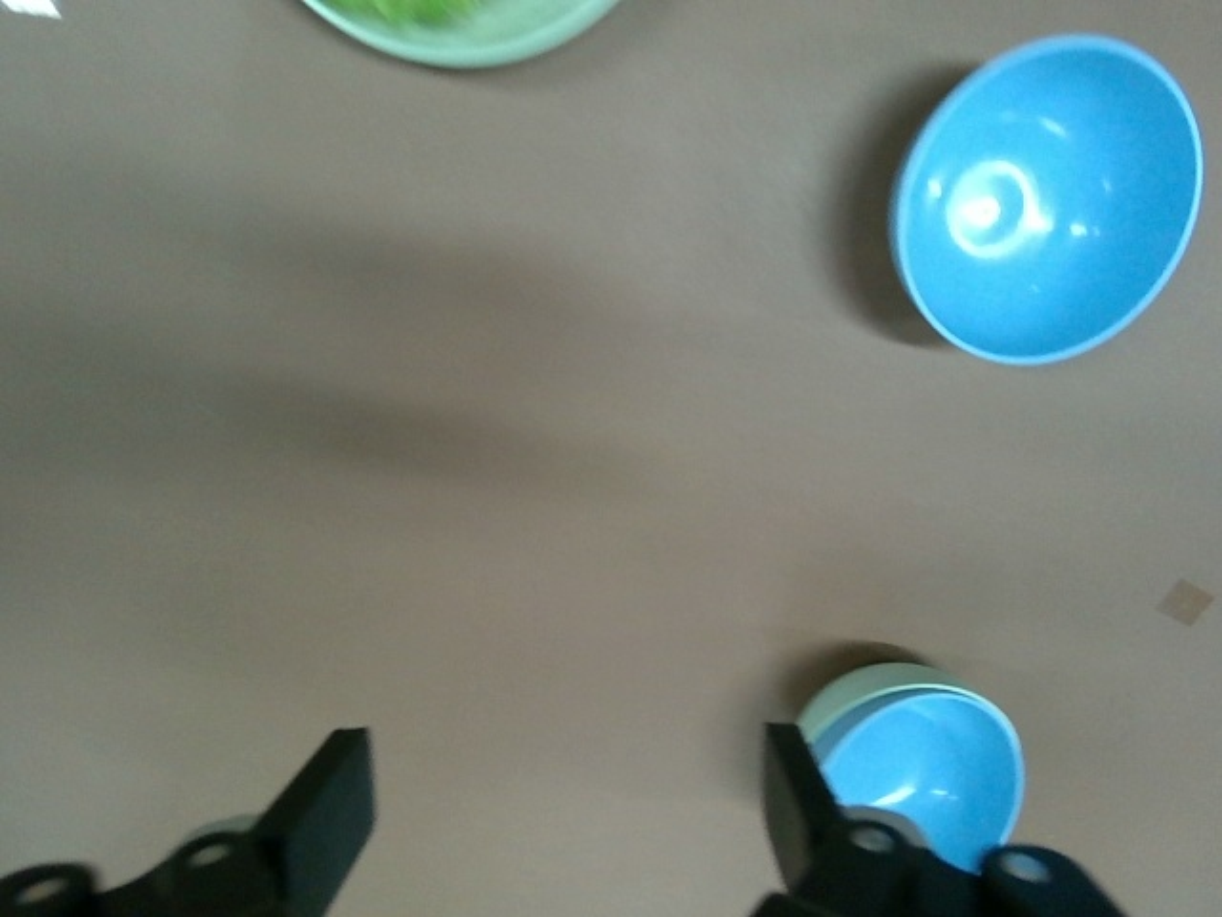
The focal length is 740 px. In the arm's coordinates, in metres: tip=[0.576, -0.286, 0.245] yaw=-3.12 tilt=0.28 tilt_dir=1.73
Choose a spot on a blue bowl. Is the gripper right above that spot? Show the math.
Blue bowl: at (934, 774)
Going straight down, the gripper lands at: (578, 418)
Error right in the image ≈ 0.215 m
Error up in the image ≈ -0.231 m
Image right, in the arm's axes = (cos(yaw), sin(yaw)) = (cos(-3.12), sin(-3.12)) = (-1.000, -0.022)
Image up, in the arm's axes = (-sin(yaw), cos(yaw)) = (0.022, -1.000)
Move = error right × image right + error up × image up = 0.215 × (-1.000, -0.022) + (-0.231) × (0.022, -1.000) = (-0.220, 0.226) m
New position = tip + move = (0.576, -0.286) + (-0.220, 0.226) = (0.356, -0.060) m
Distance to move = √((-0.220)² + 0.226²) = 0.315 m
Lined up (within 0.02 m)? 0.315 ≥ 0.02, so no
